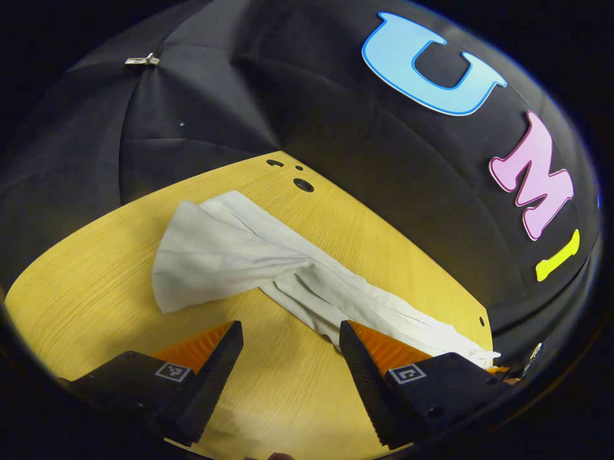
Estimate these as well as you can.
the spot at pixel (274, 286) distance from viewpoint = 21.5 centimeters
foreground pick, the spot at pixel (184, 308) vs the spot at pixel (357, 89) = the spot at pixel (184, 308)
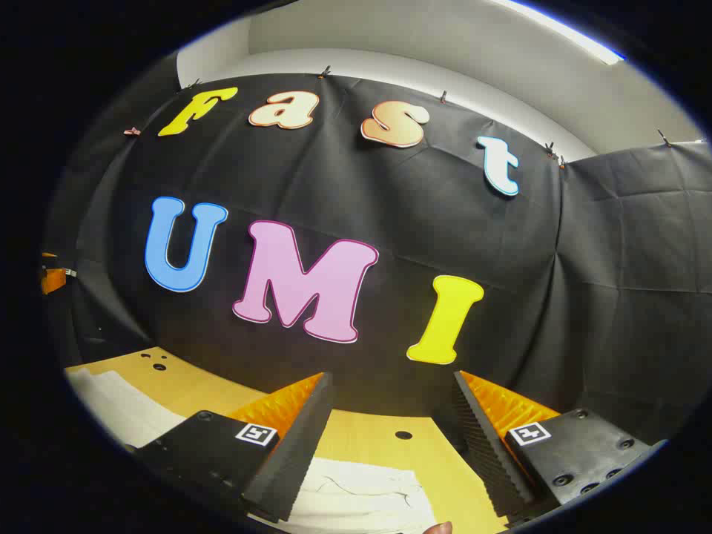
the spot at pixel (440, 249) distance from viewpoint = 66.5 centimeters
